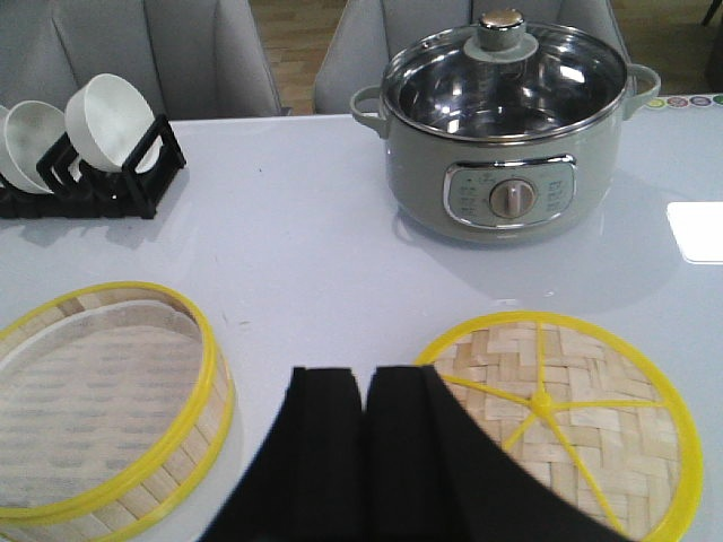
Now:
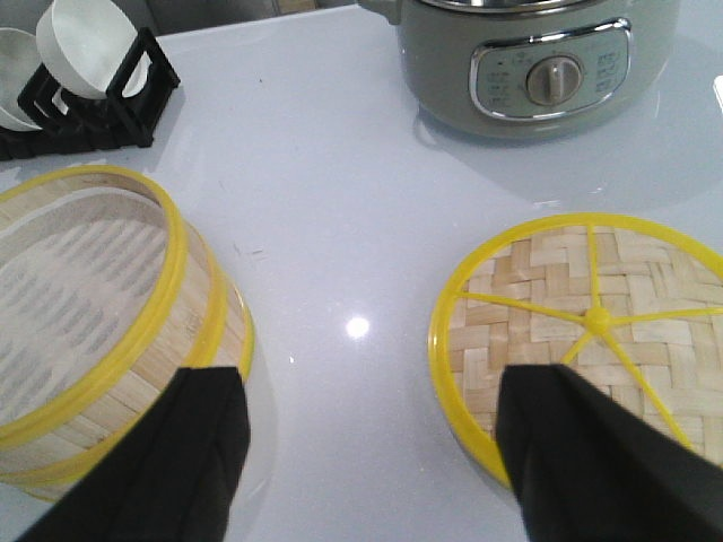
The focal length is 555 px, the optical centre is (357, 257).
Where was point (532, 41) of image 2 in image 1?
[497, 165]
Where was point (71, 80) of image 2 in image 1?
[91, 154]
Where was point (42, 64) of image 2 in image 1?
[65, 136]
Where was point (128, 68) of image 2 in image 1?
[143, 148]
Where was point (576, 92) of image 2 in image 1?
[531, 209]
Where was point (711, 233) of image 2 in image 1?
[641, 338]
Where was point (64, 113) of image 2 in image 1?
[77, 180]
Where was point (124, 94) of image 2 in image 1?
[137, 170]
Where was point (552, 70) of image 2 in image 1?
[511, 190]
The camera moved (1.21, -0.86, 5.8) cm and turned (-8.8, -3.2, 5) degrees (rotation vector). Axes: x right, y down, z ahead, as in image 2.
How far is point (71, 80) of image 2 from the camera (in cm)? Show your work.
Same point in image 1: (91, 154)
Lens distortion: small
Corrected for the turn = (91, 154) rotated by (8.8, 3.2, -5) degrees = (107, 90)
Parallax in x = 107 − 71 = 36 px
Pixels from centre = 107 − 357 = -250 px
Depth = (focal length × move right − pixels from centre × move ahead) ÷ parallax = (555 × 1.21 − (-250) × 5.8) ÷ 36 = (671.55 − (-1450)) ÷ 36 = 2121.55 ÷ 36 = 58.9 cm
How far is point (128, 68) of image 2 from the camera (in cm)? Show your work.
Same point in image 1: (143, 148)
Lens distortion: small
Corrected for the turn = (143, 148) rotated by (8.8, 3.2, -5) degrees = (158, 78)
Parallax in x = 158 − 128 = 30 px
Pixels from centre = 158 − 357 = -199 px
Depth = (focal length × move right − pixels from centre × move ahead) ÷ parallax = (555 × 1.21 − (-199) × 5.8) ÷ 30 = (671.55 − (-1154.2)) ÷ 30 = 1825.75 ÷ 30 = 60.9 cm
